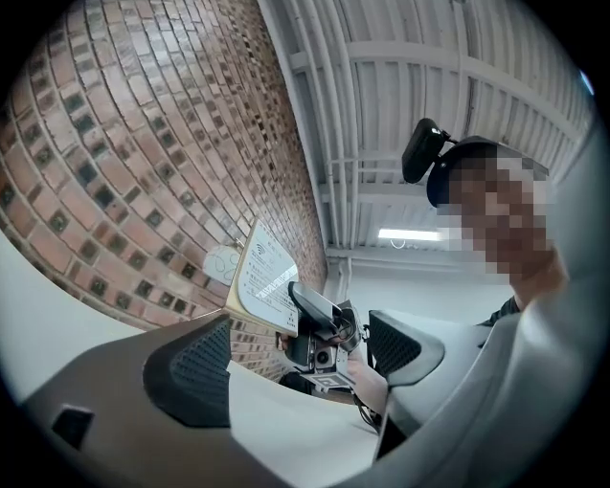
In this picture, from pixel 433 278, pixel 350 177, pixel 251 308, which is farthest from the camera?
pixel 433 278

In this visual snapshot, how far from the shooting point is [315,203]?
1.88m

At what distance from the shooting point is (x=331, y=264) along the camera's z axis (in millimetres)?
3593

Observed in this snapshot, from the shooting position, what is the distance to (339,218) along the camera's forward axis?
2.25 metres

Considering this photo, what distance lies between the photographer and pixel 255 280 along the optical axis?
0.14 m

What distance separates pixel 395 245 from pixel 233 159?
10.934ft

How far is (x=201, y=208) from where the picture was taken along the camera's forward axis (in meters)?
0.44

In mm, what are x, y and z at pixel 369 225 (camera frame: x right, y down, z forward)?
(1289, -372, 2760)

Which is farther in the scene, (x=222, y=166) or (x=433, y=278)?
(x=433, y=278)

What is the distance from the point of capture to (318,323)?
0.20 metres

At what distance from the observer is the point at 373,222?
2666 mm

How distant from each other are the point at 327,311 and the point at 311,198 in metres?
1.63

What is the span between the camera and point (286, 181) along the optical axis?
104.6cm

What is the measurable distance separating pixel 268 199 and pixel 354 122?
45.61 inches

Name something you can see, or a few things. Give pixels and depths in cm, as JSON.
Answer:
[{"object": "card stand", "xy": [262, 280], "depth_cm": 15.1}]

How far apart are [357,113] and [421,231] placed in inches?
70.55

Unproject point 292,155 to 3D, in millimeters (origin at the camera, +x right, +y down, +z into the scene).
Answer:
(-102, -748, 1100)

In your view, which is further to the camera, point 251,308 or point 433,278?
point 433,278
